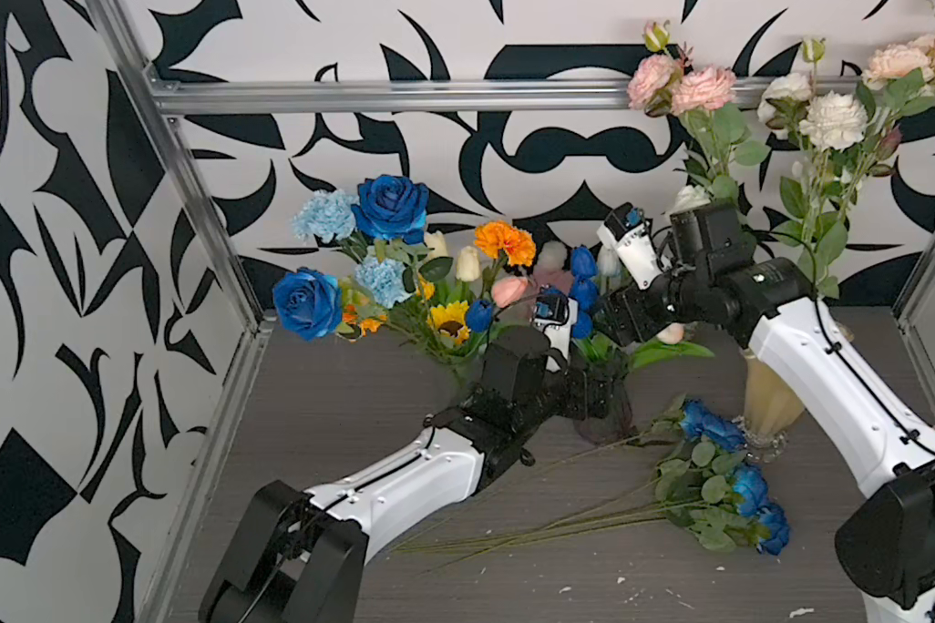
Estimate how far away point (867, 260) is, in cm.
120.4
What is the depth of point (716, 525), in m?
0.93
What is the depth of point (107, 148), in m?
0.87
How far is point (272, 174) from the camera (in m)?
1.06
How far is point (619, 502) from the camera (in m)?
0.97
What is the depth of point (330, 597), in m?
0.47
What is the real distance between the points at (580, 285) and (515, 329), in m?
0.14
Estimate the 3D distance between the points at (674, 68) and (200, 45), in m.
0.62
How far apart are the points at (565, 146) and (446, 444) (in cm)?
58.3
